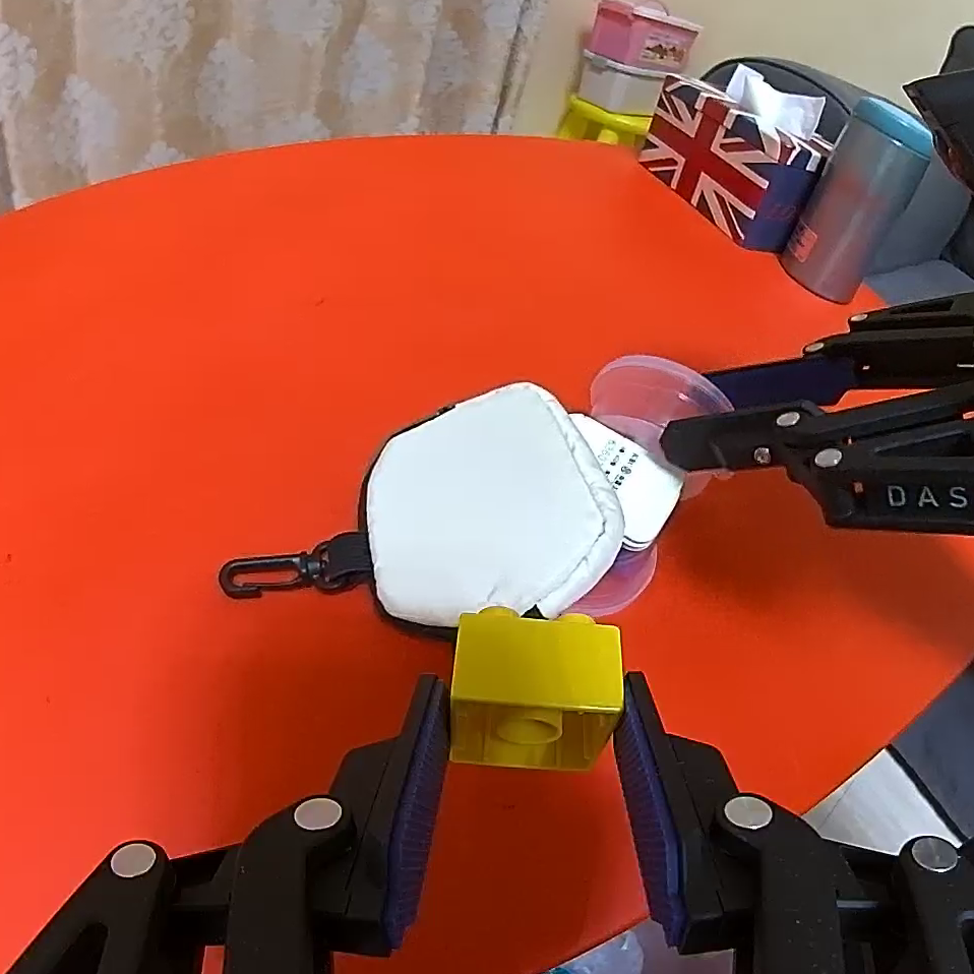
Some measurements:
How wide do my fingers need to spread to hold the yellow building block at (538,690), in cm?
About 3.1 cm.
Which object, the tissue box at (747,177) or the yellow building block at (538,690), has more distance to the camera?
The tissue box.
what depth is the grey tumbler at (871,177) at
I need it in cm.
About 33.0 cm.
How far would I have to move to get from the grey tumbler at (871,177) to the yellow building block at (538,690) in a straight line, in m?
About 0.424 m.
